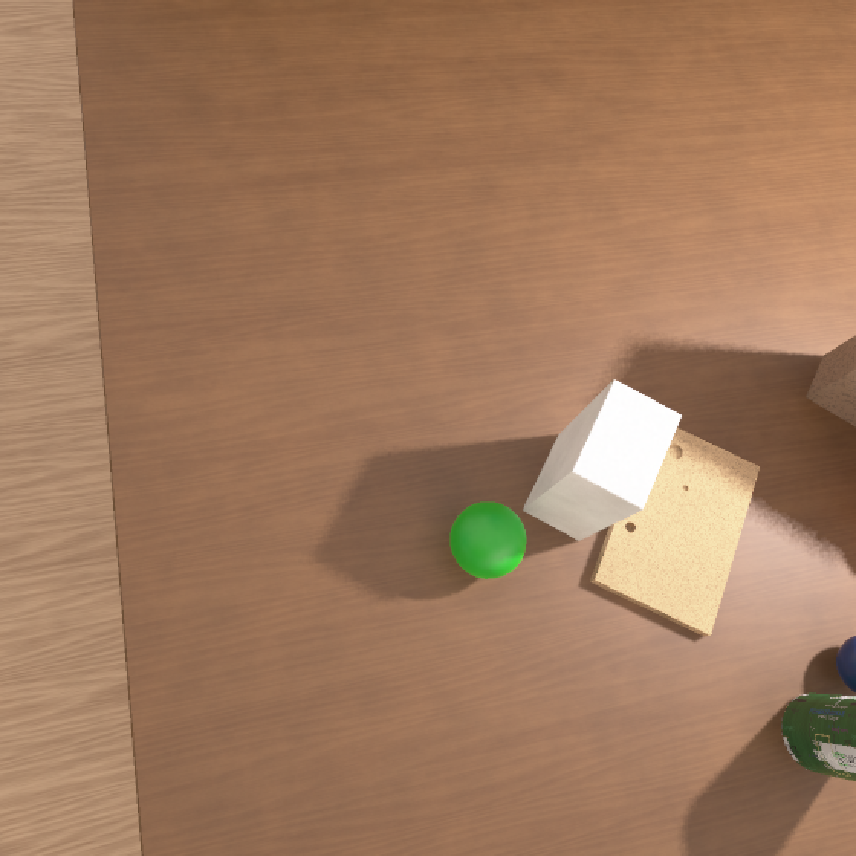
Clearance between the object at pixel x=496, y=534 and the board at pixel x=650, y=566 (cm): 7.5 centimeters
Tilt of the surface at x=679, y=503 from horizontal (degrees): 0 deg
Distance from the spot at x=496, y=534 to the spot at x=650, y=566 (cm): 16.7 centimeters
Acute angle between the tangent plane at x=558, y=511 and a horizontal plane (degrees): 90 deg
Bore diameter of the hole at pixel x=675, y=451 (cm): 1.5 centimeters
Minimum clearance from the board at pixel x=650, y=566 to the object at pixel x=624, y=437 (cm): 1.8 centimeters
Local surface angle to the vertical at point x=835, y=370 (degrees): 0 deg
